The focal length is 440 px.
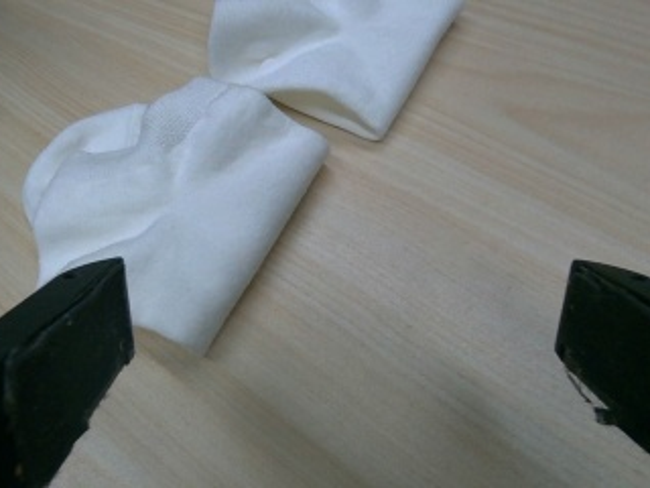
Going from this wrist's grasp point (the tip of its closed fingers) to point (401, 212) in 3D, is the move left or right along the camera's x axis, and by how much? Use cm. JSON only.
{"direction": "right", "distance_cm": 2.2}

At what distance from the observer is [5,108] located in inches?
7.26

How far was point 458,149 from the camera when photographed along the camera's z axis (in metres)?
0.161

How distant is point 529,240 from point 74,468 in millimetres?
148

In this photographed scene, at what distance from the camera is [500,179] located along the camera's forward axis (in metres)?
0.154

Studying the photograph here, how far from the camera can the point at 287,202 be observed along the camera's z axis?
0.143 m

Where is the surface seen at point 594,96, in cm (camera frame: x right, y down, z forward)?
(10.1, -5.6, 17.1)

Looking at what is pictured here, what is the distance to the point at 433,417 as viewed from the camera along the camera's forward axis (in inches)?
4.65

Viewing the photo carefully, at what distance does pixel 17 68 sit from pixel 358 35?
0.521 ft

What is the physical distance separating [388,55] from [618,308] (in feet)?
0.415

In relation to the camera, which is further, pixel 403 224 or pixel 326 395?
pixel 403 224

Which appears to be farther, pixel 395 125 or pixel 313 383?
pixel 395 125

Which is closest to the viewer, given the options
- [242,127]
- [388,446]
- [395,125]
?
[388,446]

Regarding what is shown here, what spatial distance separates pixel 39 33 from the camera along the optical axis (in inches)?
8.23

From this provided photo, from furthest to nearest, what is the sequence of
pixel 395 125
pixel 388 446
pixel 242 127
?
pixel 395 125
pixel 242 127
pixel 388 446

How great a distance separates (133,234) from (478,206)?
0.377ft

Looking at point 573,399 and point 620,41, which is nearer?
point 573,399

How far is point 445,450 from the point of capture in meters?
0.114

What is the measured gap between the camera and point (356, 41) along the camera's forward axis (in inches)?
6.74

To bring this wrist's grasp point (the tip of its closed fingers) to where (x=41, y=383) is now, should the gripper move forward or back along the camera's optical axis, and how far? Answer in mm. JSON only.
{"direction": "back", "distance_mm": 54}

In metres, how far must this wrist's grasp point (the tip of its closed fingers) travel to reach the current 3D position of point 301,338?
0.029

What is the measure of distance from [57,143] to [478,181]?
156mm

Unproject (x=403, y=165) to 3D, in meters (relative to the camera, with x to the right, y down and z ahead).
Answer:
(0.028, -0.028, 0.159)

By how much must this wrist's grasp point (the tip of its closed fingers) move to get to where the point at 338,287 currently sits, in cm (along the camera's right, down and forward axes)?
(0.1, 0.7, 2.5)

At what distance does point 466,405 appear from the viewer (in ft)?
0.391

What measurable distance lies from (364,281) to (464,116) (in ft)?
0.257

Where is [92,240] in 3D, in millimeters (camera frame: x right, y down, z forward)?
(-78, -1, 143)
